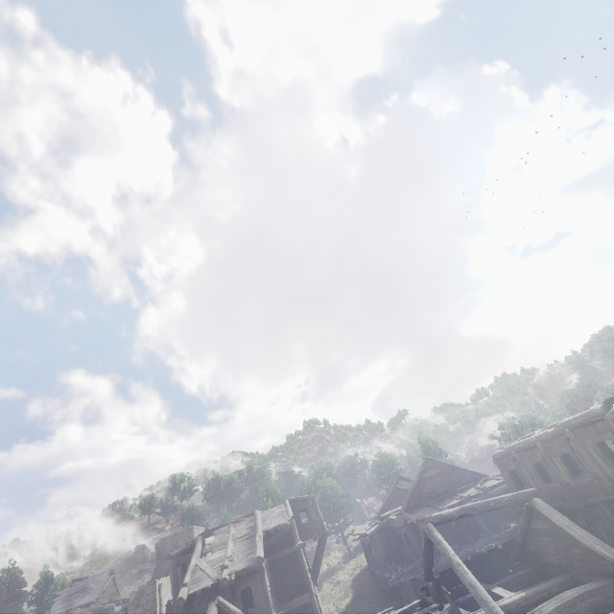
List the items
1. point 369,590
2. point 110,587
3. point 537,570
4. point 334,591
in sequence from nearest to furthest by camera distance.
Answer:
point 537,570, point 369,590, point 334,591, point 110,587

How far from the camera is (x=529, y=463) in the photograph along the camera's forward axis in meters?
16.3

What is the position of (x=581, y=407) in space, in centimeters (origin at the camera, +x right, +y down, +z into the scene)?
(3564, 1300, 3981)

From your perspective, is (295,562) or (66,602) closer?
(295,562)

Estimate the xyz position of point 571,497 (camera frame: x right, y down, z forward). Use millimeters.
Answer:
(12410, 8941, 14414)

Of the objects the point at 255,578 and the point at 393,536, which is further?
the point at 393,536

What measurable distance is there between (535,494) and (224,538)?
20.6m

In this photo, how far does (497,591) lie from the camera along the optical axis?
503 inches

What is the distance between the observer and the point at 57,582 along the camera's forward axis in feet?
184

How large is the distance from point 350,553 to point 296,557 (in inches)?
743

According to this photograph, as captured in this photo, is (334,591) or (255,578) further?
(334,591)

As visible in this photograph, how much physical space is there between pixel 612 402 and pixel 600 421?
2.11 metres

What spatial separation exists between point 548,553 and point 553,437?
4.72m

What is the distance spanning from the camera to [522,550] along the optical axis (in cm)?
1459

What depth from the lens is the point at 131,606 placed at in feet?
96.4

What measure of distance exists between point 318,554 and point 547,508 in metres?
17.7

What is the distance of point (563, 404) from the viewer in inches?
1736

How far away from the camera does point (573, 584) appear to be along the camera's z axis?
38.4ft

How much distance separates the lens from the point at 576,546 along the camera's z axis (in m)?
11.5

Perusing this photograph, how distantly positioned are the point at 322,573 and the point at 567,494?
107 ft

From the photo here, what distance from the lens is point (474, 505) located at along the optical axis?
13.5 meters

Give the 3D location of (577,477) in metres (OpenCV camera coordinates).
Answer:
(12.12, 7.64, 13.78)

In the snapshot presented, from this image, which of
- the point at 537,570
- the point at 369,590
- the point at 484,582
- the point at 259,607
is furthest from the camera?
the point at 369,590
